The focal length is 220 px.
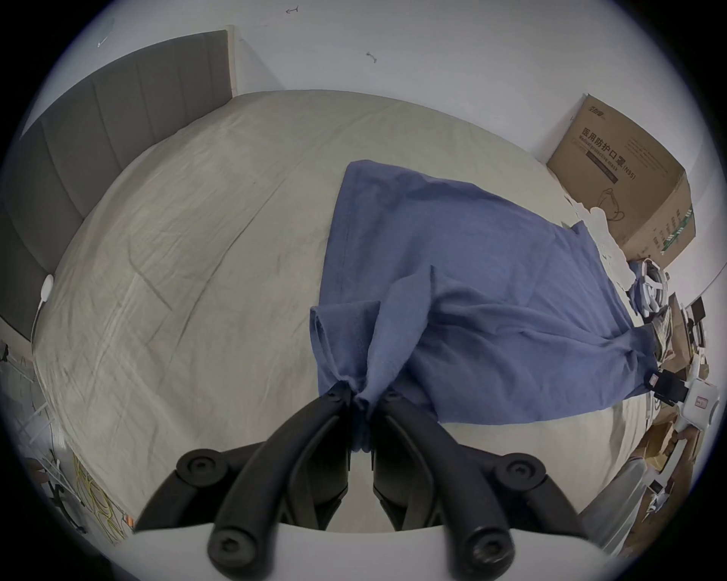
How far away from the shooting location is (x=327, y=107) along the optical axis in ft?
1.439

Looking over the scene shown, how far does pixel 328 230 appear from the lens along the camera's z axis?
21.3cm

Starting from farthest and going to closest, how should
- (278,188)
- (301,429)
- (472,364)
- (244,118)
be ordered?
(244,118) → (278,188) → (472,364) → (301,429)

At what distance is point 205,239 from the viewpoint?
0.616ft

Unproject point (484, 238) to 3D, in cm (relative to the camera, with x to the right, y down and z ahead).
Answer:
(15.3, -6.6, 24.0)

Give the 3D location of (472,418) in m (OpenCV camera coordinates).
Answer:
(0.087, 0.102, 0.138)

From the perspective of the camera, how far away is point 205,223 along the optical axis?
0.198 m

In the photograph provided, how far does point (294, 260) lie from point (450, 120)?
78.7cm

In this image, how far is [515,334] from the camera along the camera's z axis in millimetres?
177

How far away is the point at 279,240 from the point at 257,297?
0.063 meters

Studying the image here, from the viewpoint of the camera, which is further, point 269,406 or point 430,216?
point 430,216

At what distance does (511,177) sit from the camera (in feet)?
1.283

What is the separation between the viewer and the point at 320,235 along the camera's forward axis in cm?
20.8

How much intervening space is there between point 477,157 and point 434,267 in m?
0.410

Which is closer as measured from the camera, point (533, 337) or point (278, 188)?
point (533, 337)

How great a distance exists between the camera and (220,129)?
0.337 m

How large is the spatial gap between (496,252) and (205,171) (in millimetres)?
443

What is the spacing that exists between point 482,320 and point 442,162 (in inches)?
12.46

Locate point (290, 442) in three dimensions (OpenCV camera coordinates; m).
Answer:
(-0.024, 0.050, 0.057)

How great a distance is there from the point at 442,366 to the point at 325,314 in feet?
0.321

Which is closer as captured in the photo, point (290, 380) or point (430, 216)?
point (290, 380)

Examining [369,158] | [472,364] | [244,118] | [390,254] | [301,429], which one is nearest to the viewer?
[301,429]

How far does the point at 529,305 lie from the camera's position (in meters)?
0.200
